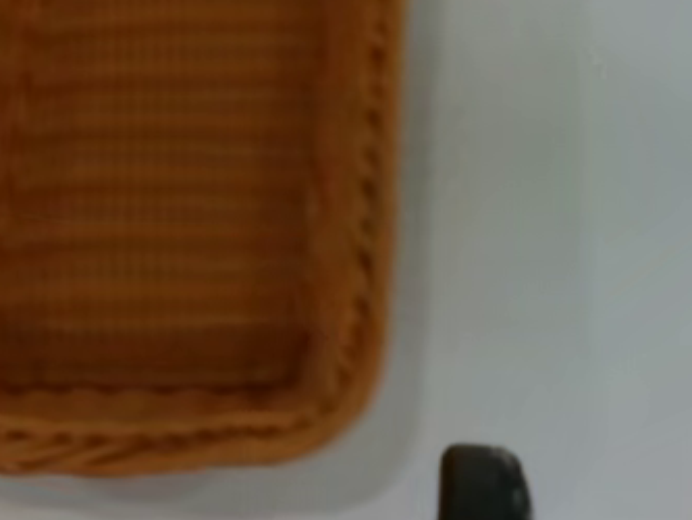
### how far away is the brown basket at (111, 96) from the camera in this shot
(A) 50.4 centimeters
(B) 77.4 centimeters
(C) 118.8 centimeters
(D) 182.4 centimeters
(A)

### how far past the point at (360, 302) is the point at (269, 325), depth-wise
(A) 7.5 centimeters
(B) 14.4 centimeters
(A)

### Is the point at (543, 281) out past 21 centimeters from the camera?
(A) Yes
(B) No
(A)

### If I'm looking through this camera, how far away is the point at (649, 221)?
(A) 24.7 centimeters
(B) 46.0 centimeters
(B)

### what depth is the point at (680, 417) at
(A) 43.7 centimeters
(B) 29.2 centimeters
(A)

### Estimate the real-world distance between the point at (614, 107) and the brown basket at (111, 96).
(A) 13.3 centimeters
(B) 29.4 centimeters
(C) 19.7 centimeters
(C)

